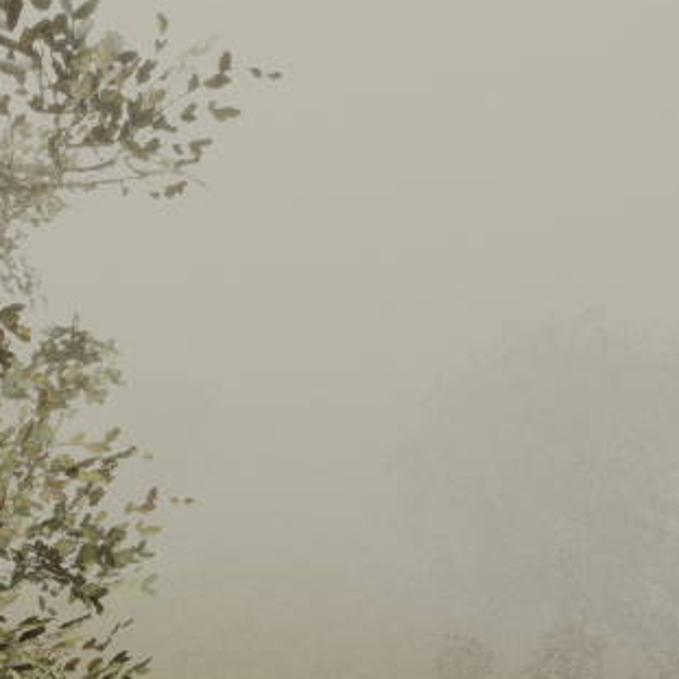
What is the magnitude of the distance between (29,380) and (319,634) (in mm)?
27332

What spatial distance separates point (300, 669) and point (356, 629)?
9.25 meters

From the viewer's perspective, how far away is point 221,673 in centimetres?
1942

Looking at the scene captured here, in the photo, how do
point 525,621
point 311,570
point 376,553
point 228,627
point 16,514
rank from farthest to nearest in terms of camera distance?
point 376,553 → point 311,570 → point 525,621 → point 228,627 → point 16,514

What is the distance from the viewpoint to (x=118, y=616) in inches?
940

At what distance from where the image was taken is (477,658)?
23574mm

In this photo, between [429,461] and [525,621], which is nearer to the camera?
[525,621]

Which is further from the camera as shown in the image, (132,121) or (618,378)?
(618,378)

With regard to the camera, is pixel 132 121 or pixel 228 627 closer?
pixel 132 121

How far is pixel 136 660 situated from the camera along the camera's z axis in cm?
1895

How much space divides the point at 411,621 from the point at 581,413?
13775 mm

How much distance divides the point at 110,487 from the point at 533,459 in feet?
96.7

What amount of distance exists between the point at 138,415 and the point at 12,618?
32.2 m

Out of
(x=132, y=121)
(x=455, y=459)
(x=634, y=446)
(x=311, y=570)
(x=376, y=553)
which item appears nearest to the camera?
(x=132, y=121)

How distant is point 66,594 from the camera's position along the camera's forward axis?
84.2 feet

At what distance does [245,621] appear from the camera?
27.8m
